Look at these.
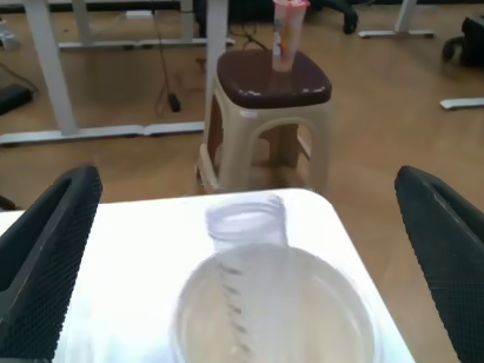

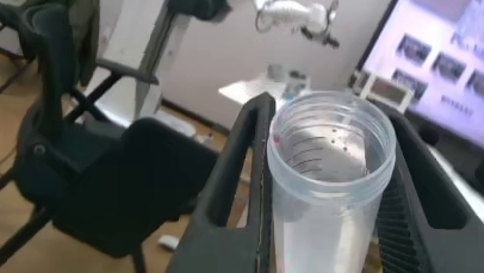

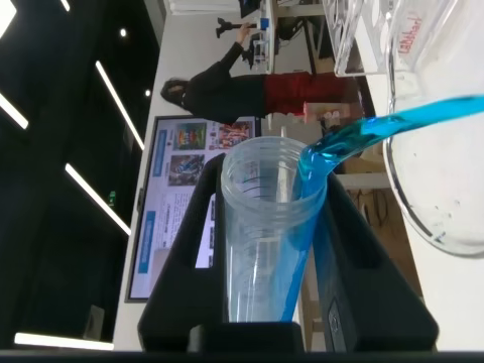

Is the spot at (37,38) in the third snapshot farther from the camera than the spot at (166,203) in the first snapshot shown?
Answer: yep
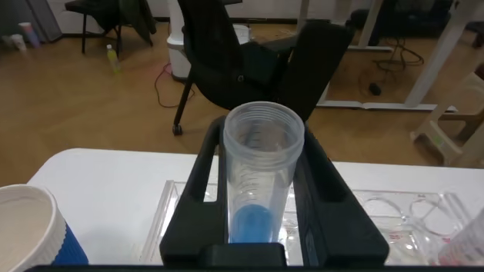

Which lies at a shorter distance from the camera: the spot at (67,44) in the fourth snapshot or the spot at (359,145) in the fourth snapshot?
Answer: spot at (359,145) in the fourth snapshot
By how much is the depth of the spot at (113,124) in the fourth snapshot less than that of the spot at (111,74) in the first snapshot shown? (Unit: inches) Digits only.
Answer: 20.4
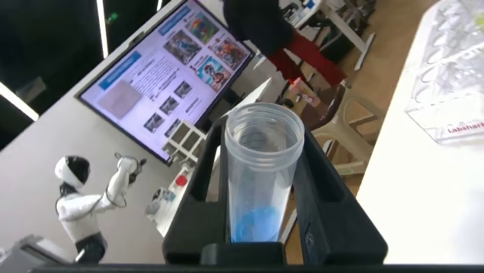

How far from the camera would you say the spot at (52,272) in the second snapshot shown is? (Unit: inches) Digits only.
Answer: 52.7
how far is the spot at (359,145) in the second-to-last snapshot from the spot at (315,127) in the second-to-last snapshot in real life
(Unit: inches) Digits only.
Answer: 10.0
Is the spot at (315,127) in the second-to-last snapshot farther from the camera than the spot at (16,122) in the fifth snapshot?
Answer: nope
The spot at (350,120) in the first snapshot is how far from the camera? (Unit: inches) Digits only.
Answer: 71.1
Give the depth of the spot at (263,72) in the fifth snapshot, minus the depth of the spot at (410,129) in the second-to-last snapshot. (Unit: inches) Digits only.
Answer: 92.0
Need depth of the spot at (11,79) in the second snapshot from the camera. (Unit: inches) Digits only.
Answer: 96.8
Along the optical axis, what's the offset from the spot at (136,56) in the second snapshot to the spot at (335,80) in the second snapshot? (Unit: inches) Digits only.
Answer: 44.2
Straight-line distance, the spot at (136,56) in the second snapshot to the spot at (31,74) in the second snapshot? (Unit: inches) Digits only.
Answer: 51.7
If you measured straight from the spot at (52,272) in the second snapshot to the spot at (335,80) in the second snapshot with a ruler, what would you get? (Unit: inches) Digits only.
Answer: 90.3
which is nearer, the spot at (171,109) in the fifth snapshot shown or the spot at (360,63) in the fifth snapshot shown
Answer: spot at (360,63) in the fifth snapshot shown
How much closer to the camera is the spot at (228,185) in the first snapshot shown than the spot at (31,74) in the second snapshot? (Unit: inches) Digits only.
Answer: 65.8
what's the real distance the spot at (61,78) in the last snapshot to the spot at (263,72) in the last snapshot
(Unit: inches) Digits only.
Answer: 169.1
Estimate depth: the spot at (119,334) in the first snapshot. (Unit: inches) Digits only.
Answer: 8.8
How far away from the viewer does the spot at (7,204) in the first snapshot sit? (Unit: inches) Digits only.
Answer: 44.8
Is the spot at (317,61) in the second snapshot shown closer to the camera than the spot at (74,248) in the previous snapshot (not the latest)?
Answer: nope
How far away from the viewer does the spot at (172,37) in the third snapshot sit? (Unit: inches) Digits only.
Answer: 188.5
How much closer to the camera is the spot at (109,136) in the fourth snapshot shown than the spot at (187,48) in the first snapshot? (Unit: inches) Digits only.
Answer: 35.6
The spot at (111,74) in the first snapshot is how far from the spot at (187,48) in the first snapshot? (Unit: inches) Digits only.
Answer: 20.8
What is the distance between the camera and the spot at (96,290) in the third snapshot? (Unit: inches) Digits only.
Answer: 212.1
